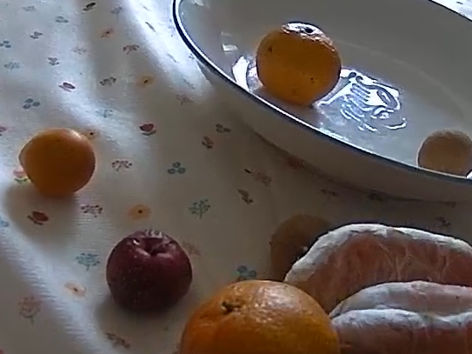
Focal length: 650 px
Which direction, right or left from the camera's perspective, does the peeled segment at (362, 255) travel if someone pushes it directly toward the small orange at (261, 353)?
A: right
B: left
B
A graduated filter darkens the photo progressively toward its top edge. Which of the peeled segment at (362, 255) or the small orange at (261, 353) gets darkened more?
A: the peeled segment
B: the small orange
A
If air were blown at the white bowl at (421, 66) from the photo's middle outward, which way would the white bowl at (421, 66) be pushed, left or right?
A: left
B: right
B
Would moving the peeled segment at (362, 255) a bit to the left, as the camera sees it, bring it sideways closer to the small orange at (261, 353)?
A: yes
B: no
A
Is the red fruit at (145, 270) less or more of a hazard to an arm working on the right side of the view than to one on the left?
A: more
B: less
B
